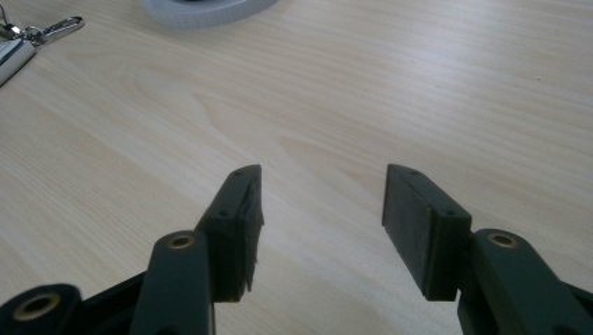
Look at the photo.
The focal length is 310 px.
### Range to point column 532, row 221?
A) 6 inches B) 4 inches C) 3 inches D) 9 inches
A

### Looking at this photo, what's the depth of point column 339, row 102?
A) 13 inches B) 8 inches
B

### ok so point column 355, row 311 and point column 155, row 46, which one is further away from the camera in this shot
A) point column 355, row 311 B) point column 155, row 46
B

